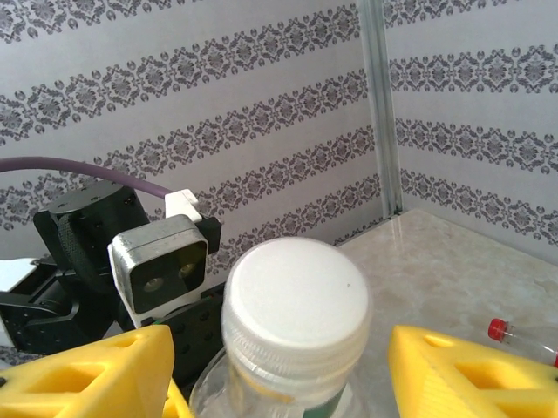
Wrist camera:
**Shift the hand to face the white cap: how much over and up or down? A rough figure will do.**
right by 4 mm, then up by 13 mm

**Report the depth value at the white cap.
A) 47 mm
B) 86 mm
C) 160 mm
D) 296 mm**
B

